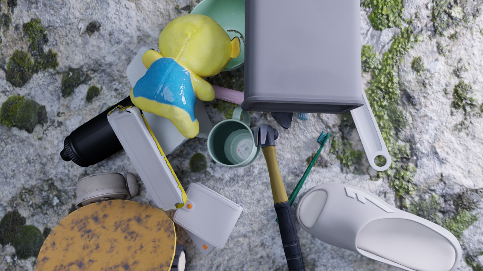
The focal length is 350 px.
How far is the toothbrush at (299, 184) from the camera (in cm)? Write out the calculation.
Edge pixels: (327, 133), (289, 203)
Physical size parallel to the image plane ≈ 14.7 cm
Size in pixels = √((327 - 289)² + (203 - 133)²) = 80 px
Distance from the camera = focal length · physical size / size in pixels = 350 · 14.7 / 80 = 64.3 cm
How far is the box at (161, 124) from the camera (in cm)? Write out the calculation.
Edge pixels: (139, 49), (187, 139)
Physical size parallel to the image plane ≈ 20.5 cm
Size in pixels = √((187 - 139)² + (139 - 49)²) = 102 px
Distance from the camera = focal length · physical size / size in pixels = 350 · 20.5 / 102 = 70.3 cm
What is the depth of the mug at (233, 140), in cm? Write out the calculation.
Edge pixels: (238, 106), (238, 167)
Physical size parallel to the image plane ≈ 11.2 cm
Size in pixels = 167 - 106 = 61 px
Distance from the camera = focal length · physical size / size in pixels = 350 · 11.2 / 61 = 64.3 cm
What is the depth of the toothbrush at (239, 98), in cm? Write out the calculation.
Edge pixels: (214, 92), (309, 115)
Physical size parallel to the image plane ≈ 19.1 cm
Size in pixels = √((309 - 214)² + (115 - 92)²) = 98 px
Distance from the camera = focal length · physical size / size in pixels = 350 · 19.1 / 98 = 68.2 cm
